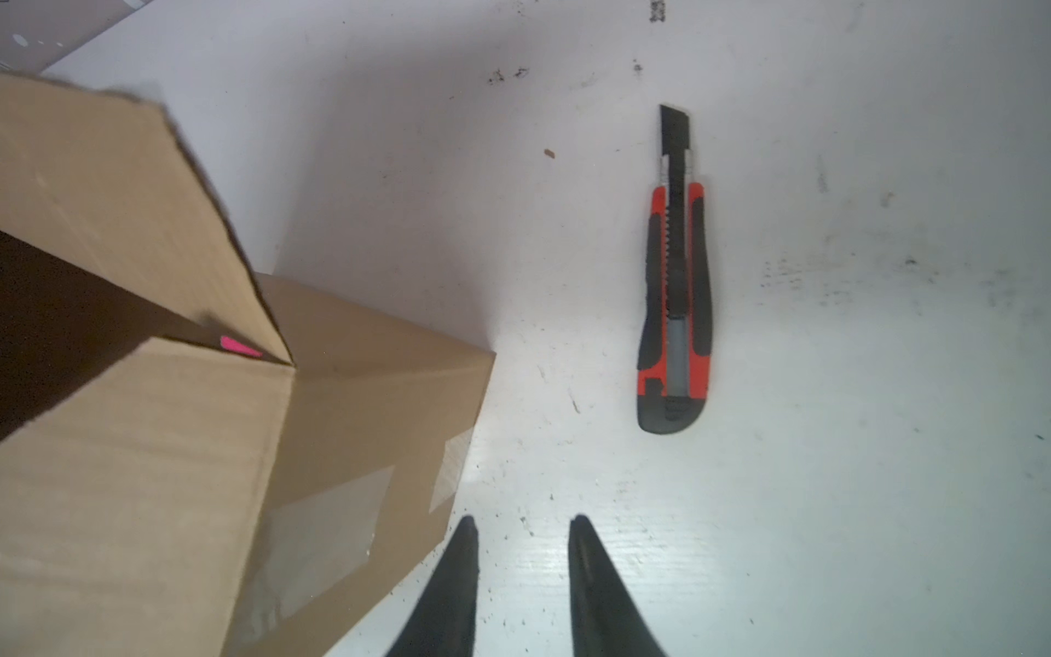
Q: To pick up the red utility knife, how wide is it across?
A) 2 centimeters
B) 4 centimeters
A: B) 4 centimeters
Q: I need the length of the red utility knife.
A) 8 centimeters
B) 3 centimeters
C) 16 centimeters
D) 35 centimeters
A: C) 16 centimeters
